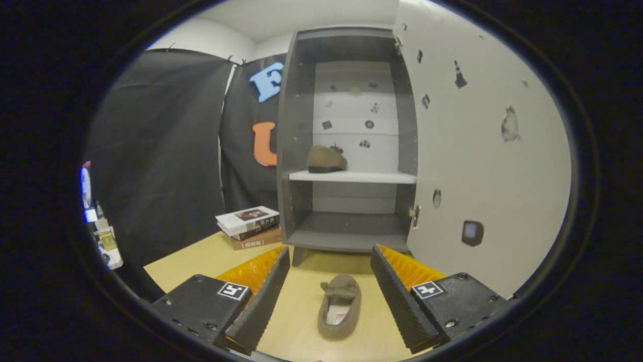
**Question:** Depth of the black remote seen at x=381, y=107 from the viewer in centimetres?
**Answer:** I can't spot any black remote.

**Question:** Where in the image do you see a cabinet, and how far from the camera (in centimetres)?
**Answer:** x=295, y=150, 50.9 cm

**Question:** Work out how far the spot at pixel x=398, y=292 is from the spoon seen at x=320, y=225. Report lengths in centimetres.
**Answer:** I don't see a spoon.

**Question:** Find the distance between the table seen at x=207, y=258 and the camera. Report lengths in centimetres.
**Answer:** 46.8 cm

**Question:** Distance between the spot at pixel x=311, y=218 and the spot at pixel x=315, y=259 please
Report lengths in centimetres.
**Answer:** 18.3 cm

